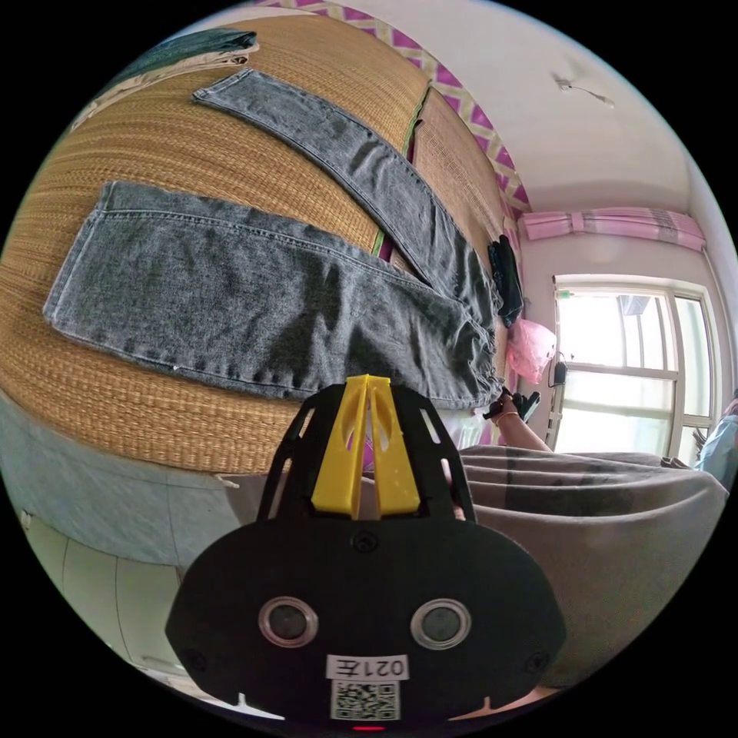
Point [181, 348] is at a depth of 15.7 cm.
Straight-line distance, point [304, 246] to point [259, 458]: 25.3 cm.
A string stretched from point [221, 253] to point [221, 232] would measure 2.4 cm.
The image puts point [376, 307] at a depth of 33.8 cm.
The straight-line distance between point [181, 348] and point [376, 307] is 27.4 cm.
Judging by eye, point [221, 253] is 16.8 cm from the camera.
